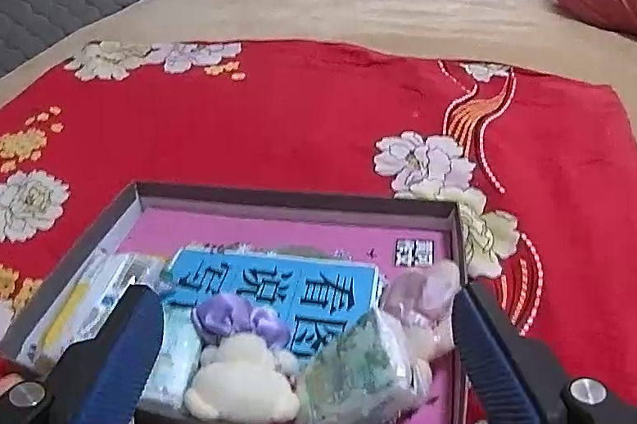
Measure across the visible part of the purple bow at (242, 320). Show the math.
Actual size ≈ 5.9 cm
Edges: (192, 317), (284, 323)
Apparent size = √((284 - 192)² + (323 - 317)²) = 92 px
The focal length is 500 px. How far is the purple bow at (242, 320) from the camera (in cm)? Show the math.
Depth = focal length × actual size / apparent size = 500 × 5.9 / 92 = 32.1 cm
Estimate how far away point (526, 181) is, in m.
0.460
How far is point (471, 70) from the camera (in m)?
0.655
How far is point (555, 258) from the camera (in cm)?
37.3
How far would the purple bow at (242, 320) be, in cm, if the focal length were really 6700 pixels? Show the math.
Depth = focal length × actual size / apparent size = 6700 × 5.9 / 92 = 429.7 cm
